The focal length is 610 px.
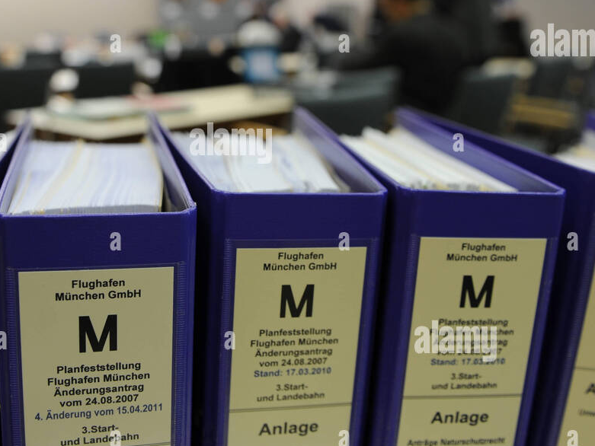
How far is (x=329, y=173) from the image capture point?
66 cm

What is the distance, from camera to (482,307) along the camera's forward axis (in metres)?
0.58

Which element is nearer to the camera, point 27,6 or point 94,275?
point 94,275

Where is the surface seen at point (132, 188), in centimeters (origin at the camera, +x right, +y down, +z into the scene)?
(-16, -3, 56)

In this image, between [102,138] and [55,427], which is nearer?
[55,427]

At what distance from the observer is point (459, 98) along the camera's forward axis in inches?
117

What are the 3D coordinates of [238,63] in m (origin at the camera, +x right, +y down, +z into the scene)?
(-0.46, -1.23, 4.60)

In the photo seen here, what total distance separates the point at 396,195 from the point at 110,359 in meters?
0.28

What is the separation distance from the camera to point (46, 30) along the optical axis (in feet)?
31.8

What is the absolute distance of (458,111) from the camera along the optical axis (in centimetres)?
277

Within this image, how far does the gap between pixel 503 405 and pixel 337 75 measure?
2650mm

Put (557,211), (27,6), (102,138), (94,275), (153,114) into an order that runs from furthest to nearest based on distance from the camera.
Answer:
(27,6) > (102,138) > (153,114) > (557,211) > (94,275)

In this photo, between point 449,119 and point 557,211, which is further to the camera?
point 449,119

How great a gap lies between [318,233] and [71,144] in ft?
1.29

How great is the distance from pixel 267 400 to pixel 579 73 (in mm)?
5054

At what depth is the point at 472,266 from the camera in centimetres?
57

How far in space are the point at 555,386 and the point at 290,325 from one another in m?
0.29

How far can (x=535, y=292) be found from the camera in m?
0.59

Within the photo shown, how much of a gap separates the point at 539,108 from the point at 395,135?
309 cm

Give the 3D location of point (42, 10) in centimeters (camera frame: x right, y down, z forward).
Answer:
(-424, -354, 952)

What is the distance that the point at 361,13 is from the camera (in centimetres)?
1027

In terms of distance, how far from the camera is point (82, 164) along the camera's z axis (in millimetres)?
639

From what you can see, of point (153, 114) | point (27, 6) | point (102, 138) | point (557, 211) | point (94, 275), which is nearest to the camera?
point (94, 275)
